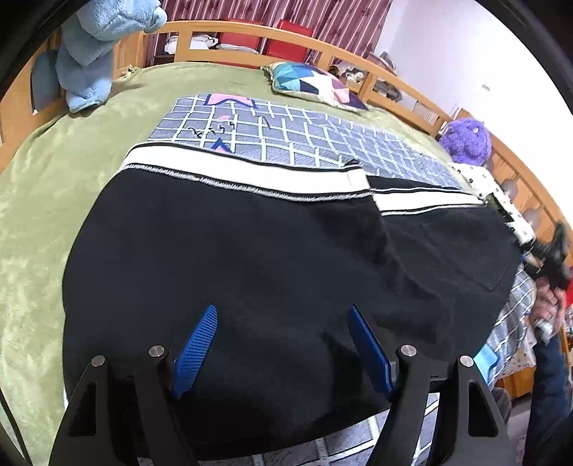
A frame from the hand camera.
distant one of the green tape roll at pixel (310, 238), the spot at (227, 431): Green tape roll not visible
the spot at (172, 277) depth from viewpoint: 126 mm
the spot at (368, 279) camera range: 179 mm
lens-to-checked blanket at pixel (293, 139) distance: 334 mm
